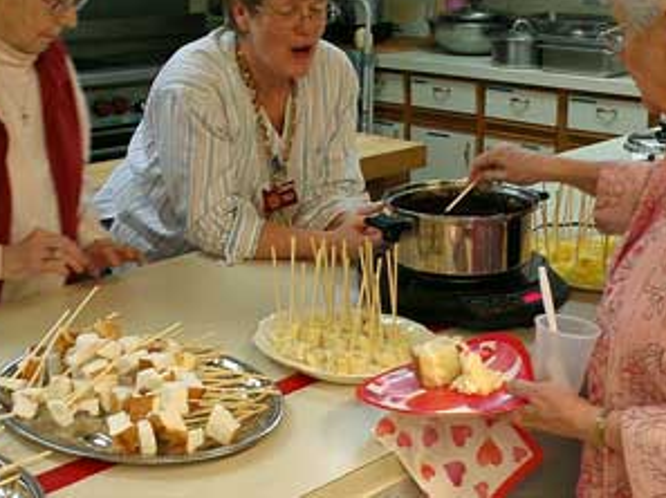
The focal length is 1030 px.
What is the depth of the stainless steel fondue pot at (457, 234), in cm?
164.0
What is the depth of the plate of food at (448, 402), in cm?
130.4
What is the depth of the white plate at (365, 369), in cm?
152.8
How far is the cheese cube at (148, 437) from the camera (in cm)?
122.5
